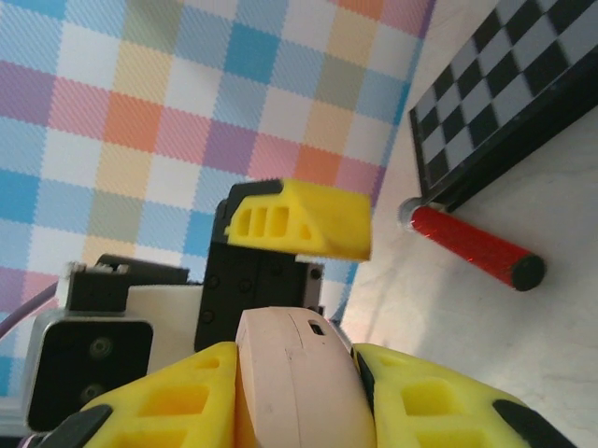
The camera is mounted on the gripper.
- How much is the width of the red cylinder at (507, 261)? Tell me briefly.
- Around 0.037 metres, I'd say.
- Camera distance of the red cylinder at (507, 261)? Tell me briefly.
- It's about 0.346 metres away.
